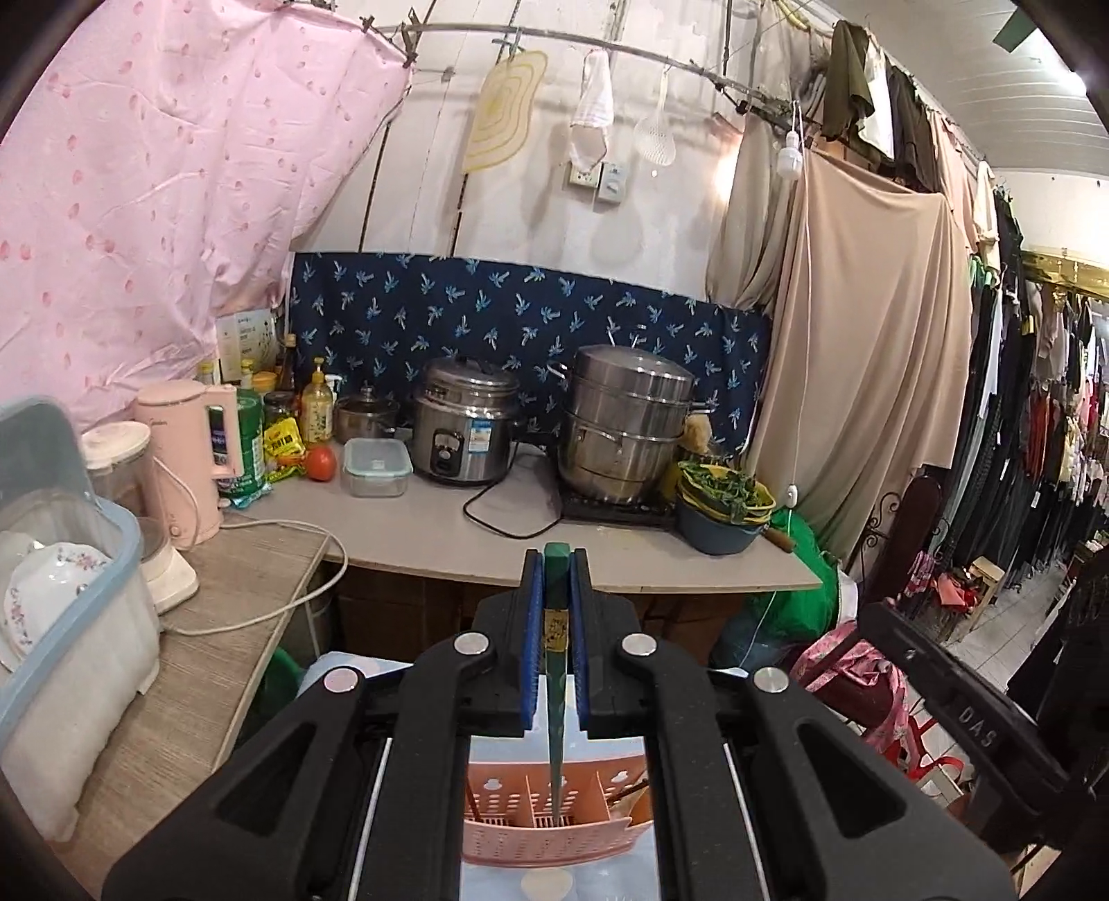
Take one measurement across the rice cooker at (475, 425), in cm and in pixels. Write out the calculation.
True size: about 22.8 cm
Opposite edges: (415, 416), (513, 431)
Size in the image = sqrt((513 - 415)^2 + (431 - 416)^2) = 99 px
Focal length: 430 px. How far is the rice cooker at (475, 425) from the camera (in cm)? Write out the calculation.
Depth = focal length * true size / size in the image = 430 * 22.8 / 99 = 99.0 cm
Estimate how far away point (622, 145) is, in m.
1.065
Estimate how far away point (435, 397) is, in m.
0.905
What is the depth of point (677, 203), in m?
1.157
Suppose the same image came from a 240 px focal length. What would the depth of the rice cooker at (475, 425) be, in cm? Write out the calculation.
Depth = focal length * true size / size in the image = 240 * 22.8 / 99 = 55.3 cm
